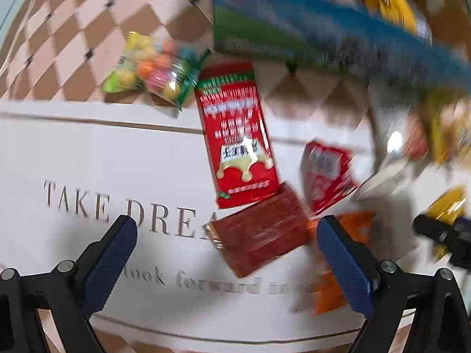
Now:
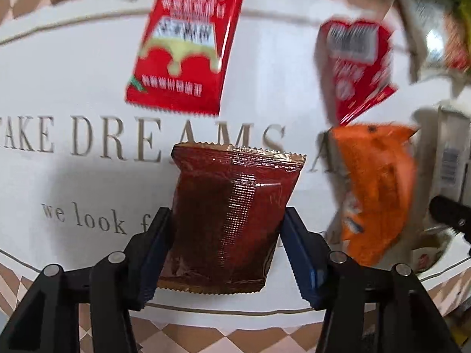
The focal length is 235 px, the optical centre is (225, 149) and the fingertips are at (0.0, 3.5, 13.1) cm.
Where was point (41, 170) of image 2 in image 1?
[95, 232]
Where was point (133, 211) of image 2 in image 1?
[170, 268]
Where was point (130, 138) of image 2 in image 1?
[173, 220]
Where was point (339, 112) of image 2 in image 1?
[313, 208]
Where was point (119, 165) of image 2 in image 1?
[163, 237]
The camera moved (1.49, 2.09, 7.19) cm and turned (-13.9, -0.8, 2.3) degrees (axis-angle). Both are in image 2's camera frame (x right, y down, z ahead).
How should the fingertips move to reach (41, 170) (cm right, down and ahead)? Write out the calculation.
Match in image 1: (95, 232)
Lens distortion: too large to triangulate
Depth ≈ 13.0 cm
Right of the camera ≈ -13.2 cm
Down from the camera ≈ 1.5 cm
Offset = (right, down, depth) − fingertips = (-13.2, 1.5, 13.0) − (0.0, 3.5, 13.1) = (-13.2, -2.0, -0.1) cm
Would the fingertips close on that exact spot? no
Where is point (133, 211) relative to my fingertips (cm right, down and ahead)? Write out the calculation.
Match in image 1: (170, 268)
Lens distortion: significant, but it mostly cancels in the depth
Corrected for the turn = (170, 268) rotated by (13.9, 0.8, -2.3) degrees = (181, 205)
Disparity in x = 181 − 133 = 48 px
Pixels from centre = 181 − 225 = -44 px
Depth = (focal length × move right − pixels from centre × move ahead) ÷ disparity = (235 × 1.49 − (-44) × 7.19) ÷ 48 = (350.15 − (-316.36)) ÷ 48 = 666.51 ÷ 48 = 13.9 cm
Right of the camera ≈ -5.9 cm
Down from the camera ≈ 3.9 cm
Offset = (right, down, depth) − fingertips = (-5.9, 3.9, 13.9) − (0.0, 3.5, 13.1) = (-5.9, 0.4, 0.8) cm
Would the fingertips close on that exact spot? no
